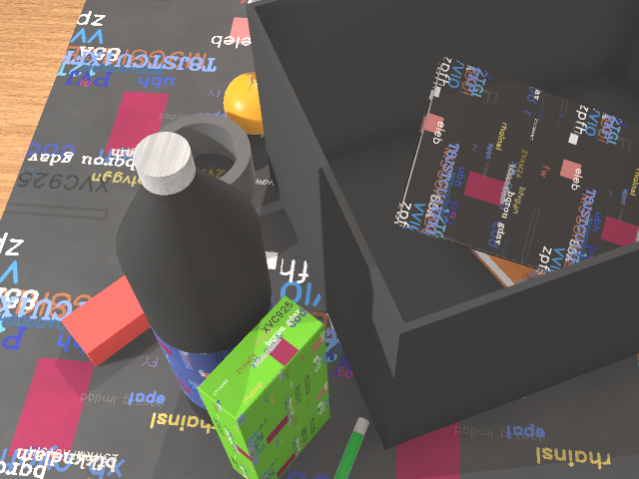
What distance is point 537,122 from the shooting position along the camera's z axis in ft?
2.152

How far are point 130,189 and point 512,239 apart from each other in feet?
1.248

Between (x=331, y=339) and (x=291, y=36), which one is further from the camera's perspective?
(x=331, y=339)

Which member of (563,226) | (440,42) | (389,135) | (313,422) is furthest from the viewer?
(389,135)

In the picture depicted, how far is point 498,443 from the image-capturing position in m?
0.625

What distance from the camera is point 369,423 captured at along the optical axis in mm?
637

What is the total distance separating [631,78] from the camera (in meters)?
0.811

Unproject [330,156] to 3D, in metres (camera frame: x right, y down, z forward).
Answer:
(0.012, -0.085, 0.779)

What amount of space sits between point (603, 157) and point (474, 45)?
159mm

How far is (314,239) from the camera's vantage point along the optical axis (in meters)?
0.633

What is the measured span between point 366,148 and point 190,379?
1.104ft

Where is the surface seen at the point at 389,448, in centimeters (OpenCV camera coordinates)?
(5.7, 17.1, 62.5)

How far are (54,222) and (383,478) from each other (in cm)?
40.3

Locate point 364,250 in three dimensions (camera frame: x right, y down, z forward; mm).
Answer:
(28, 7, 470)

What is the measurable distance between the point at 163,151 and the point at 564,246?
15.41 inches

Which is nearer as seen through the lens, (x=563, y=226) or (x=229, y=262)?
(x=229, y=262)

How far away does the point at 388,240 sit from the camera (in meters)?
0.729

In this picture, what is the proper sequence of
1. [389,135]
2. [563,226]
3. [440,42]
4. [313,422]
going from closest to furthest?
1. [313,422]
2. [563,226]
3. [440,42]
4. [389,135]

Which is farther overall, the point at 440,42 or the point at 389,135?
the point at 389,135

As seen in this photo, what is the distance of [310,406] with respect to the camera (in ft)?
1.877

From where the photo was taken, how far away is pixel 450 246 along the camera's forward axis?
723 mm

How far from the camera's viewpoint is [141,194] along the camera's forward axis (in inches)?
16.57

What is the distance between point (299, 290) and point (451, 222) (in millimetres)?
159
